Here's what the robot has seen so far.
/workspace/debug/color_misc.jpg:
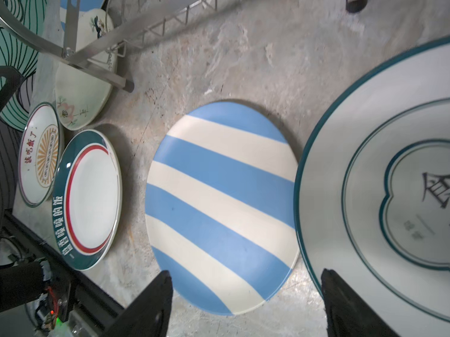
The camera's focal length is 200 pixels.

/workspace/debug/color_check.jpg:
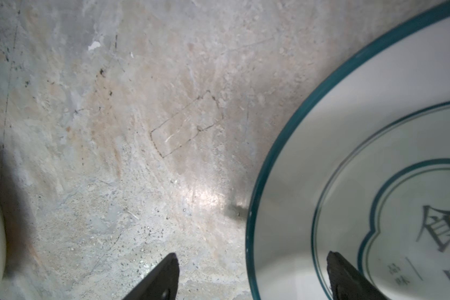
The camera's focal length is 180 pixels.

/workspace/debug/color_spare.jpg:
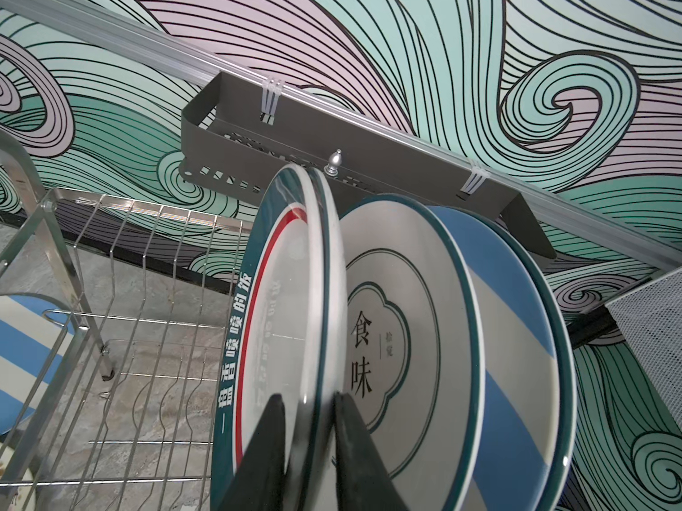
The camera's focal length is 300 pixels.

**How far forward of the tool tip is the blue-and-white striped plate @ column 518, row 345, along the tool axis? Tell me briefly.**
Around 4.1 cm to go.

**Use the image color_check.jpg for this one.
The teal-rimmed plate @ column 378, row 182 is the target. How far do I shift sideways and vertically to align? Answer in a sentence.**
Correction is 6.7 cm to the right and 3.5 cm up.

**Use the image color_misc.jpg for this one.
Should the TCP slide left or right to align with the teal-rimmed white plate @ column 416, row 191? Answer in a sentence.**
It's right for the teal-rimmed white plate @ column 416, row 191.

